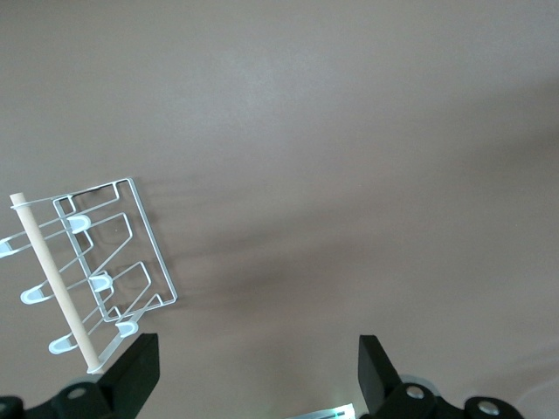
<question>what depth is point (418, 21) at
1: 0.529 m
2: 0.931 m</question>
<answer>1</answer>
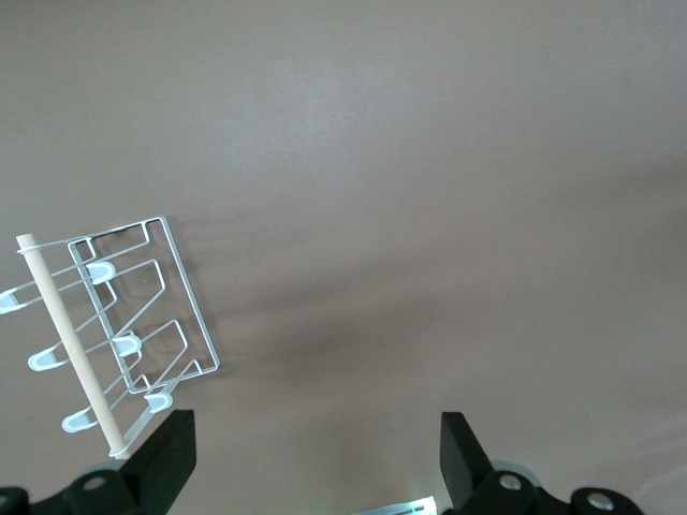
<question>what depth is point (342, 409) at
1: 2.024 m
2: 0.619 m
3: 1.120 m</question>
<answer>2</answer>
